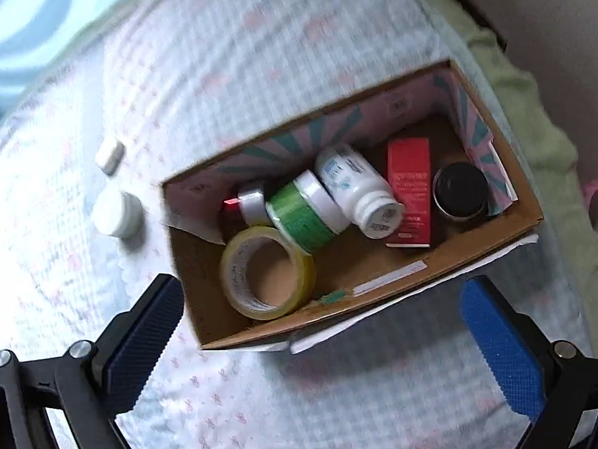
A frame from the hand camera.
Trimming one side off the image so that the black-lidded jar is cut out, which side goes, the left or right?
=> right
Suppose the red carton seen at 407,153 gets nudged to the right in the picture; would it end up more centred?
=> no
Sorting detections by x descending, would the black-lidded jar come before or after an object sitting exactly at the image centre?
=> before
